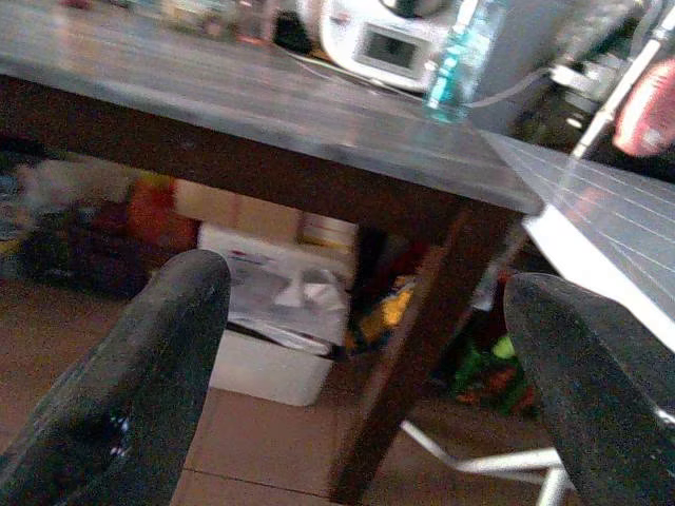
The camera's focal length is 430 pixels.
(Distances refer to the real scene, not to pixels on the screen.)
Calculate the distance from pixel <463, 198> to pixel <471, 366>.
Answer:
0.651 meters.
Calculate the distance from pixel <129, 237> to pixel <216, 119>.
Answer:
0.761 meters.
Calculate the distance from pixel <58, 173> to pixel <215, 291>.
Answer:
1.174 meters.
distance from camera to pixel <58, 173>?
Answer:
1.036 meters.
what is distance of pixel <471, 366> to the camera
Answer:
1.013 meters.
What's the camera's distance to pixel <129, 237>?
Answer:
1.061 meters.
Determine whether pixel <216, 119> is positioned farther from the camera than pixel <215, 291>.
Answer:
Yes.
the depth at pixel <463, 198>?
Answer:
0.480 meters.
